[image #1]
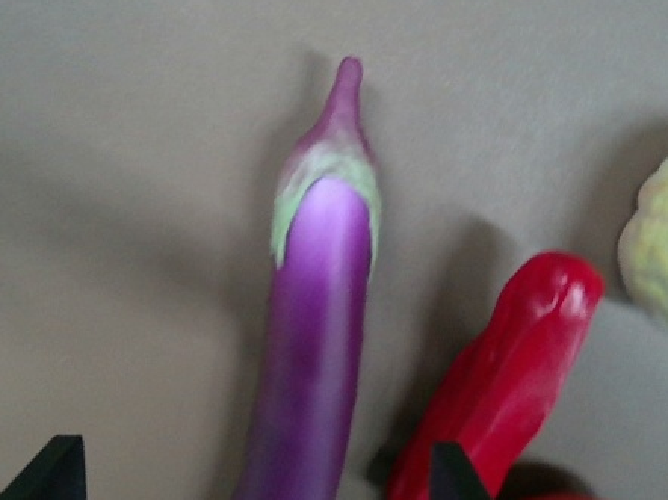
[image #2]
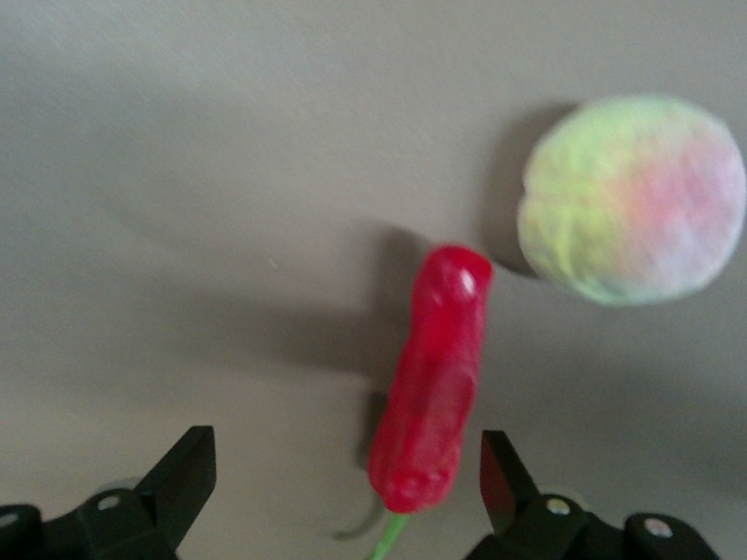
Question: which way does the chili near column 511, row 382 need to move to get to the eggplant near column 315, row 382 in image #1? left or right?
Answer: left

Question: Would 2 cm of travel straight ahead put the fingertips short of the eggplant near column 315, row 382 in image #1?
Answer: Yes

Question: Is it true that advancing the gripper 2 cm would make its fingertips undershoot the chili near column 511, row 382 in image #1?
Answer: Yes

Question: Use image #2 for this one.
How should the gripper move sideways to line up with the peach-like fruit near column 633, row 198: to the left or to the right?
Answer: right

